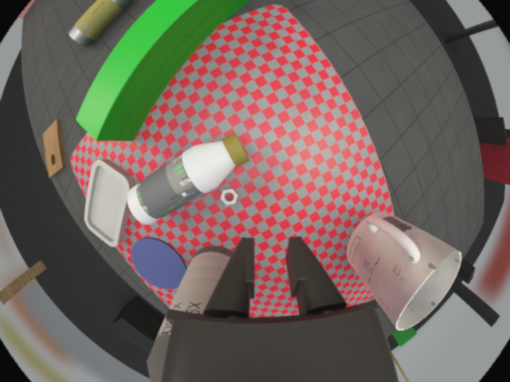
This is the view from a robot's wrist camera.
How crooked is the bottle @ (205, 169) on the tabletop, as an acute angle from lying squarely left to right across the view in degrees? 27
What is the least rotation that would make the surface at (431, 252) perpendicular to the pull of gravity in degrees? 90
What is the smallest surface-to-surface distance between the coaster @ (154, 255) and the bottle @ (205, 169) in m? 0.036
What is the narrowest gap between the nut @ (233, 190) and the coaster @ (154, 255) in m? 0.095
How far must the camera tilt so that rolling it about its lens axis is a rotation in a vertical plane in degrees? 77
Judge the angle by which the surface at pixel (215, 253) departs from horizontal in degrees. 89
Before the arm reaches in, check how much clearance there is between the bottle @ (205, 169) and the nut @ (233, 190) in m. 0.011
